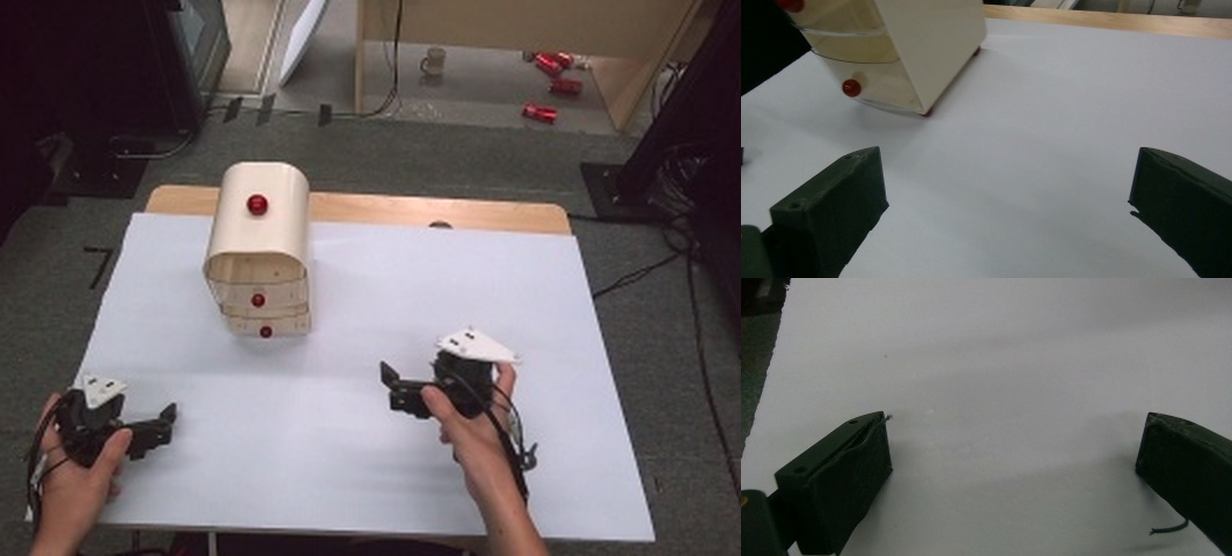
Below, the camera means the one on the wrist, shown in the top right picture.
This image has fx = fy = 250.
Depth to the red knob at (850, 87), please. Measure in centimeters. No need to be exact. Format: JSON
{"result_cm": 25}
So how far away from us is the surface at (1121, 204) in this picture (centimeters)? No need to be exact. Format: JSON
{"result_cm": 18}
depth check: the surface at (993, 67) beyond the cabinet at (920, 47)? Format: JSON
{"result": true}
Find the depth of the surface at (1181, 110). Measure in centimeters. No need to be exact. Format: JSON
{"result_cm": 23}
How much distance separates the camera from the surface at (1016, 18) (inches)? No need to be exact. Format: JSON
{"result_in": 16}
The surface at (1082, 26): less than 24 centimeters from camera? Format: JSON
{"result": false}
